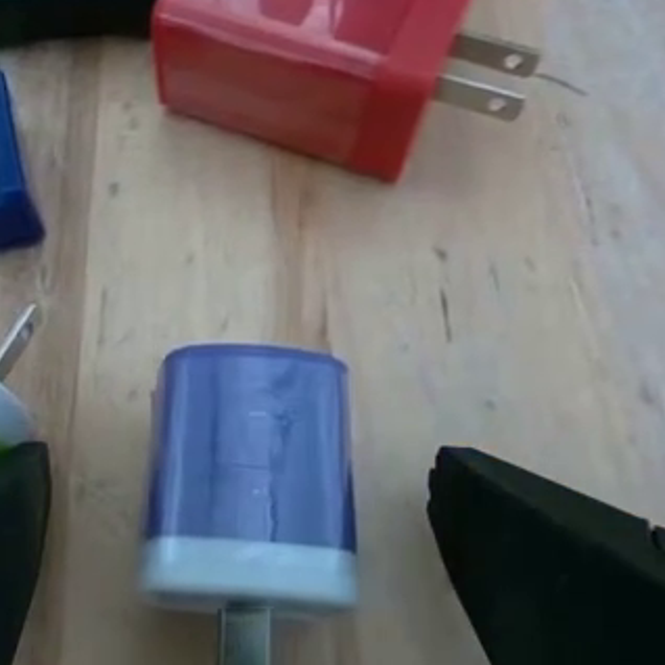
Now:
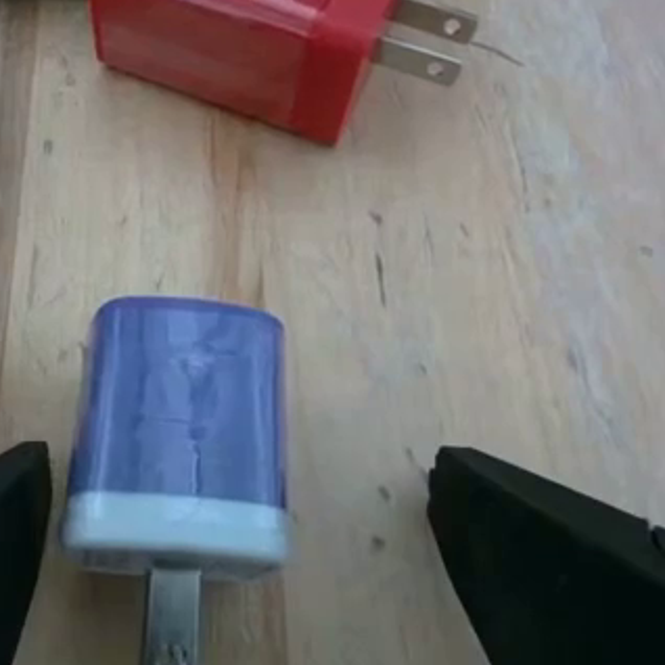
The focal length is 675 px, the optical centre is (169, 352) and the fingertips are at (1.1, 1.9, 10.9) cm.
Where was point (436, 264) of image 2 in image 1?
[501, 299]
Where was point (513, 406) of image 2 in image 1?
[587, 443]
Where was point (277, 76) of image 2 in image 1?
[337, 117]
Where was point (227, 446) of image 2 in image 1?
[296, 491]
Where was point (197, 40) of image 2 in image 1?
[259, 85]
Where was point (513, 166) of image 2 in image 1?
[578, 197]
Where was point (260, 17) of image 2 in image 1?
[321, 62]
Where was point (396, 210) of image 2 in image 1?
[459, 245]
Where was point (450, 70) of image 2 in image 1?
[513, 105]
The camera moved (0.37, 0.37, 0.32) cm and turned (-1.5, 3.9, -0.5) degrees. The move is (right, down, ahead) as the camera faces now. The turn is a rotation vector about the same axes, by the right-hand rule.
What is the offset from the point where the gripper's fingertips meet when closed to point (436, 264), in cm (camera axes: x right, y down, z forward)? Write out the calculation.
Match in image 1: (501, 299)
Lens distortion: small
With the camera's turn undone = (501, 299) rotated by (1.5, -3.9, 0.5) degrees = (447, 286)
Disparity in y = 286 − 264 = 22 px
Pixels from centre = 286 − 352 = -66 px
Depth = (focal length × move down − pixels from centre × move ahead) ÷ disparity = (675 × 0.37 − (-66) × 0.32) ÷ 22 = (249.75 − (-21.12)) ÷ 22 = 270.87 ÷ 22 = 12.3 cm
Right of the camera = (x − centre x) × depth ÷ focal length = (436 − 169) × 12.3 ÷ 675 = 4.9 cm
Down from the camera = (y − centre y) × depth ÷ focal length = (264 − 352) × 12.3 ÷ 675 = -1.6 cm
From the fingertips = (right, down, depth) − fingertips = (4.9, -1.6, 12.3) − (1.1, 1.9, 10.9) = (3.8, -3.5, 1.4) cm
Between the fingers? no
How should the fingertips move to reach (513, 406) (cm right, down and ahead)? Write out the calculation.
Match in image 1: (587, 443)
Lens distortion: small
With the camera's turn undone = (587, 443) rotated by (1.5, -3.9, 0.5) degrees = (524, 425)
Disparity in y = 425 − 406 = 19 px
Pixels from centre = 425 − 352 = 73 px
Depth = (focal length × move down − pixels from centre × move ahead) ÷ disparity = (675 × 0.37 − 73 × 0.32) ÷ 19 = (249.75 − 23.36) ÷ 19 = 226.39 ÷ 19 = 11.9 cm
Right of the camera = (x − centre x) × depth ÷ focal length = (513 − 169) × 11.9 ÷ 675 = 6.1 cm
Down from the camera = (y − centre y) × depth ÷ focal length = (406 − 352) × 11.9 ÷ 675 = 1.0 cm
From the fingertips = (right, down, depth) − fingertips = (6.1, 1.0, 11.9) − (1.1, 1.9, 10.9) = (5.0, -0.9, 1.0) cm
Between the fingers? no
